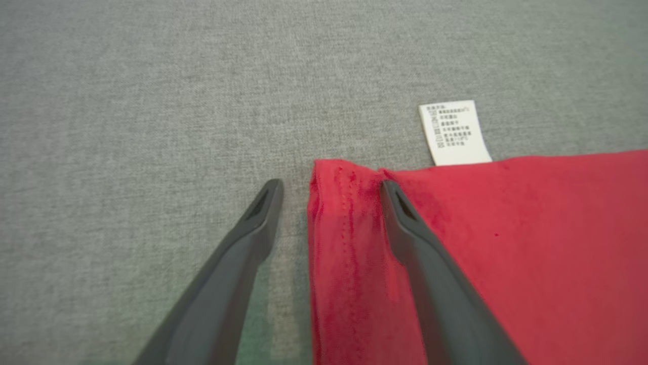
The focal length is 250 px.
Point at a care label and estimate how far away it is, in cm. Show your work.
Location: (455, 134)
Edge pixels: (444, 101), (463, 163)
Apparent size = √((463 - 444)² + (163 - 101)²) = 65 px
True size ≈ 3.0 cm
Distance from the camera = focal length · true size / apparent size = 250 · 3.0 / 65 = 11.5 cm
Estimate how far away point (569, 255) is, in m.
0.094
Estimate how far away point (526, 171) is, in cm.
10.5
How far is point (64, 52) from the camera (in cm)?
11.5
